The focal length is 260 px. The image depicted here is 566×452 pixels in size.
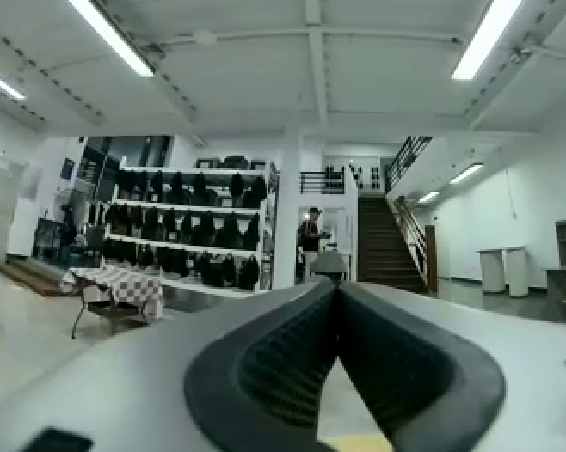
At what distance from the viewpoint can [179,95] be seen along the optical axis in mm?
3178

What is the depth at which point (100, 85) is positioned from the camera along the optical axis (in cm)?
299.6

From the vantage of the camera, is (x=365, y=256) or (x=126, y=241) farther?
(x=365, y=256)

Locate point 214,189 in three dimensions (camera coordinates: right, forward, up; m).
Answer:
(-0.838, 3.163, 0.416)

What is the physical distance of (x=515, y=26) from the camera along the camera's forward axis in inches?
48.68

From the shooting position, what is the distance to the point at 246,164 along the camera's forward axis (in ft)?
9.775

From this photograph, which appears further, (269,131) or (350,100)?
(269,131)

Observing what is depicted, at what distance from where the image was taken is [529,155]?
2.868m

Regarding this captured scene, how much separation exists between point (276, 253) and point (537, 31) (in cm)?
360.2

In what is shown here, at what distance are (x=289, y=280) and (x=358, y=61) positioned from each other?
2.600m

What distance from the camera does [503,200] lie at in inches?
146.41

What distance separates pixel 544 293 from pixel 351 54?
443.5cm

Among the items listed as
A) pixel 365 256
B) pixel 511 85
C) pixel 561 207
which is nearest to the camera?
pixel 511 85

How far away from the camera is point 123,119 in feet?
12.916

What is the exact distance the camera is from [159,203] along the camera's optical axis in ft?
9.867

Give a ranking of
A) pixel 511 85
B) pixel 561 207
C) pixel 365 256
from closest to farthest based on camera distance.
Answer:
pixel 511 85 < pixel 561 207 < pixel 365 256

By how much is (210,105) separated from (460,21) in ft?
10.606

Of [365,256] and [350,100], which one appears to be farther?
[365,256]

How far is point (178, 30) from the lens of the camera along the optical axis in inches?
78.42

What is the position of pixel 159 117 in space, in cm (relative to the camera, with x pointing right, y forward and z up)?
(-201.7, 378.0, 160.0)

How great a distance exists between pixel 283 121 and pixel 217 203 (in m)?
1.408

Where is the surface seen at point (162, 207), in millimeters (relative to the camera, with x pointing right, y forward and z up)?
(-1382, 2967, 174)

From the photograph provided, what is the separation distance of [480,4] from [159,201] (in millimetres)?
3847
